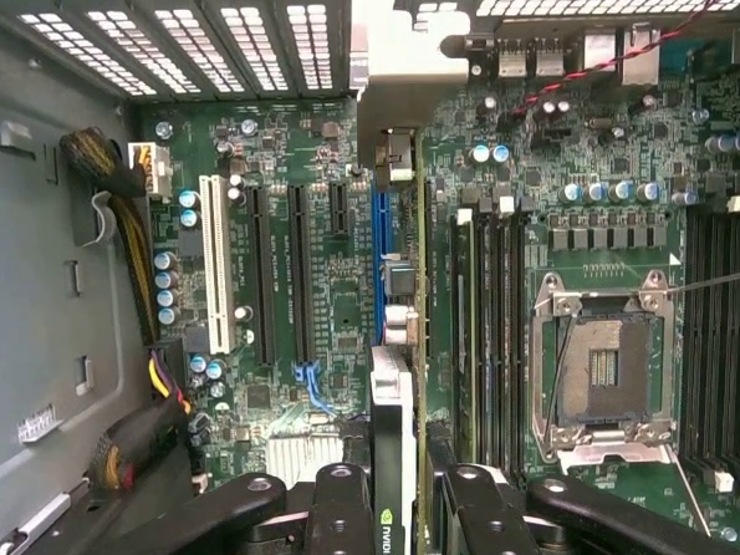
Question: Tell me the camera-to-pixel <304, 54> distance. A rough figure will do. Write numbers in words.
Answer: nineteen centimetres

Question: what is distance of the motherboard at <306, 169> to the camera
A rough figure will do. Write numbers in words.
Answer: twenty-five centimetres

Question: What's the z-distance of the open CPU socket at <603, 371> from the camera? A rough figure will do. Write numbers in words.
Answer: twenty-six centimetres

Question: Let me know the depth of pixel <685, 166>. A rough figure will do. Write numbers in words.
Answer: twenty-five centimetres

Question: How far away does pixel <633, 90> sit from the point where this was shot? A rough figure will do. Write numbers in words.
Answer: twenty-three centimetres

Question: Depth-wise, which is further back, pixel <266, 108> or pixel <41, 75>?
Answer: pixel <266, 108>

